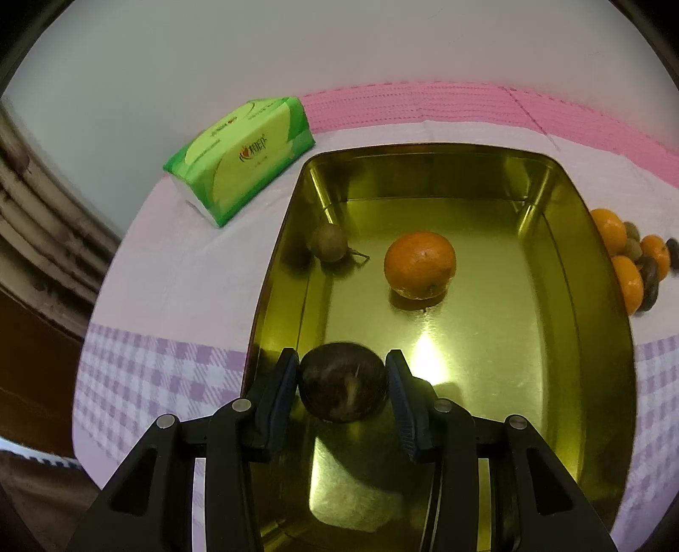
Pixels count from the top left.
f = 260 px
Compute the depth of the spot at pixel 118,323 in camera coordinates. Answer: 8.0 in.
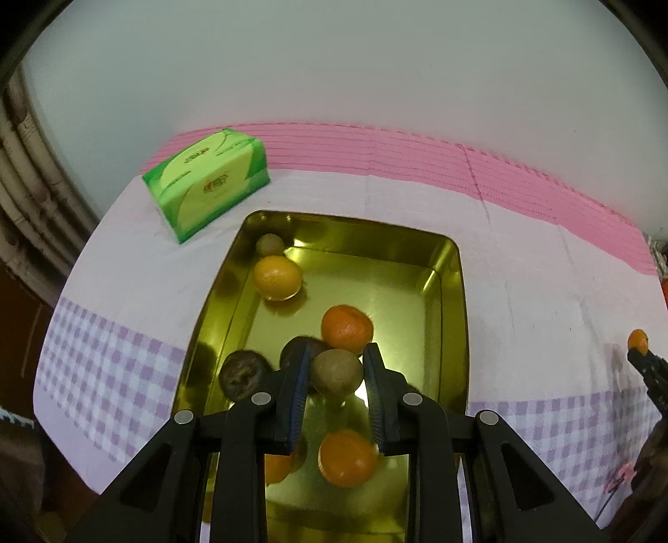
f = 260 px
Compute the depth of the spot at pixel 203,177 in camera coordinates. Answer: 8.6 in.
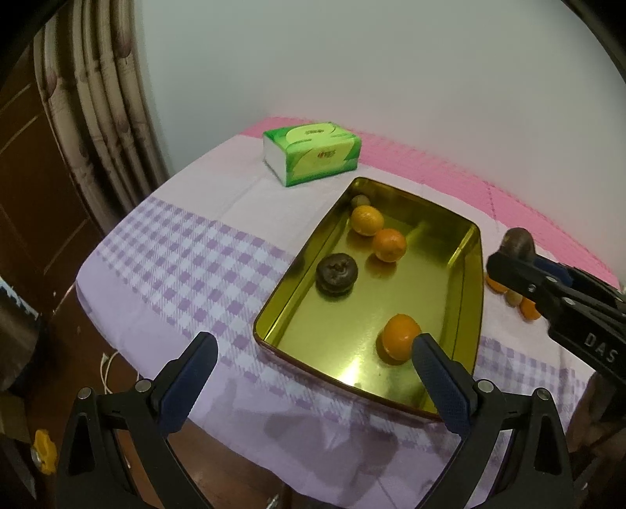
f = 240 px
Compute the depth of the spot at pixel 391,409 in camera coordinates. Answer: 6.8 in.
